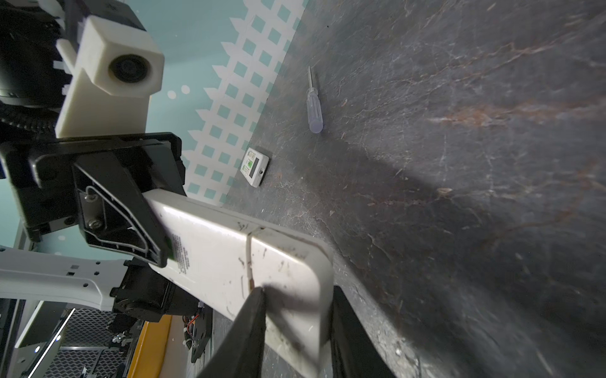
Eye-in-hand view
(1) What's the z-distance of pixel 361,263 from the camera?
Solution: 5.6 inches.
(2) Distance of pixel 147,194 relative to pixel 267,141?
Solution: 12.1 inches.
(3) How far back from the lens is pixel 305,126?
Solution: 11.4 inches.
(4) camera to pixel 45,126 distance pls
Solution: 6.6 inches.
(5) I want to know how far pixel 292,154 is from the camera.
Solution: 11.8 inches.
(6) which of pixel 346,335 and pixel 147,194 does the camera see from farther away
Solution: Pixel 147,194.
